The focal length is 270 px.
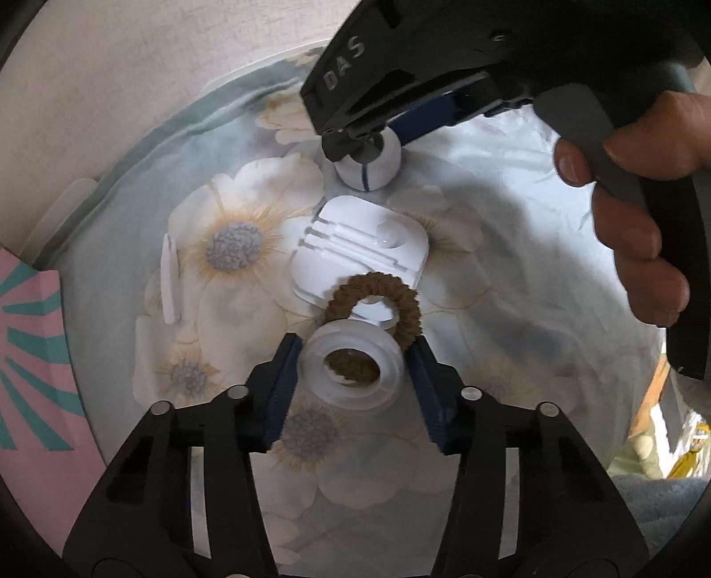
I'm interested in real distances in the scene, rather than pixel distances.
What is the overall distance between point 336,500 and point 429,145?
0.214 m

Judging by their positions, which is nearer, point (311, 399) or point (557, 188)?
point (311, 399)

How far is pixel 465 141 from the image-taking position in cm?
16.6

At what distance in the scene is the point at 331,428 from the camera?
0.356 ft

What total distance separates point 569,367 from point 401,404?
0.107m

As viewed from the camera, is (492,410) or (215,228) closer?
(492,410)

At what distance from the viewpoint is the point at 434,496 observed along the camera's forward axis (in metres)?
0.096

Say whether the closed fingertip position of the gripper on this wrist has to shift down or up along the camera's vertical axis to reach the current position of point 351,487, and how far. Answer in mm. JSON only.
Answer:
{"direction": "down", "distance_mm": 53}

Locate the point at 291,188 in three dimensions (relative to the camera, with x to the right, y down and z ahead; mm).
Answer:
(-36, -62, 152)

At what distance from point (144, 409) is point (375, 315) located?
13.4 centimetres

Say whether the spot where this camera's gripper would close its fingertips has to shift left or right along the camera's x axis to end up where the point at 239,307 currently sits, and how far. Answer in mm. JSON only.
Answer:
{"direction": "left", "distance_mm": 54}

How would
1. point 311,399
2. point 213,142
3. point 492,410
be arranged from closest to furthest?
point 492,410 < point 311,399 < point 213,142

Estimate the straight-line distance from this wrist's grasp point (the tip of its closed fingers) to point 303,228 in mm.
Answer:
73

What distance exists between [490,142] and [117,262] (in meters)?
0.285

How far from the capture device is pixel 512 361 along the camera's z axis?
0.119 m

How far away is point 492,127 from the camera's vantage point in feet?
0.589

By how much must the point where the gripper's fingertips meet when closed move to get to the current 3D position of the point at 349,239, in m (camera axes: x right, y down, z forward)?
(-0.001, -0.060, 0.003)

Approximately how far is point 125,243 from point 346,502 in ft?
0.674

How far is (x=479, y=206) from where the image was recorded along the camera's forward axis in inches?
5.86

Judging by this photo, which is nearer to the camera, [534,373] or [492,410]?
[492,410]

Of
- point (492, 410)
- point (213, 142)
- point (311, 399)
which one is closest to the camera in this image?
point (492, 410)

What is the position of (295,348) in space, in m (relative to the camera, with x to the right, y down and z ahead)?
(-0.022, 0.023, 0.106)

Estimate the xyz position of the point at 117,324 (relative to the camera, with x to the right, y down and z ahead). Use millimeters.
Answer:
(-142, 20, 120)

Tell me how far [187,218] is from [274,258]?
7.0 cm

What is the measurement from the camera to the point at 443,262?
0.136 m

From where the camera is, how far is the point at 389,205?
147 mm

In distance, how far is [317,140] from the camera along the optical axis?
169mm
